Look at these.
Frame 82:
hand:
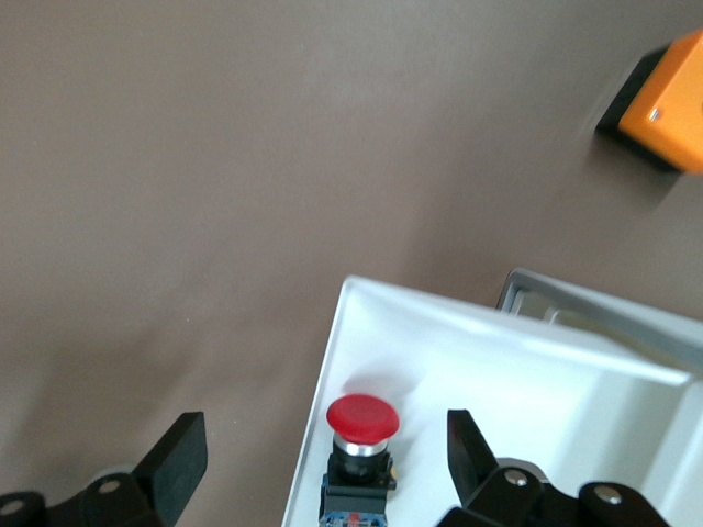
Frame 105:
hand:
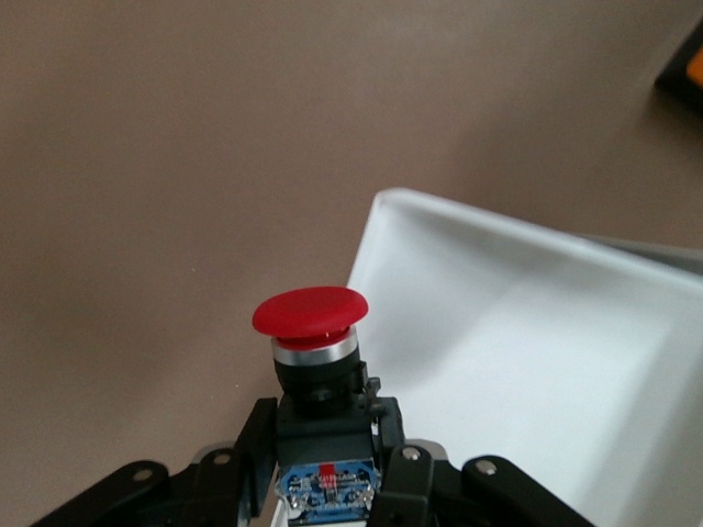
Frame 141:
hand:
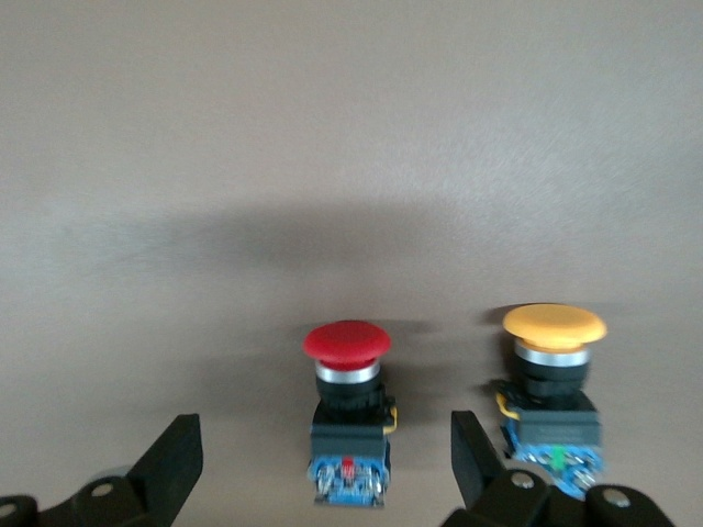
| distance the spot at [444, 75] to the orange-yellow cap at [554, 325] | 4.6 in |
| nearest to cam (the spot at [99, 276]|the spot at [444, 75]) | The spot at [444, 75] |
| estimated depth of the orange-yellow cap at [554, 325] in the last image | 6.7 in |
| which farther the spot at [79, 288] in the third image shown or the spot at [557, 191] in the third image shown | The spot at [79, 288] in the third image shown |
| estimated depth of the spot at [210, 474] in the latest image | 8.9 in |
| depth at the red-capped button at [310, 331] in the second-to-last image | 5.5 in |
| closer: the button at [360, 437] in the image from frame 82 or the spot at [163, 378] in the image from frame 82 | The button at [360, 437] in the image from frame 82 |
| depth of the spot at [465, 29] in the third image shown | 7.2 in |
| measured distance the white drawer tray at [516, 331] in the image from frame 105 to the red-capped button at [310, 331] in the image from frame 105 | 7.1 in |
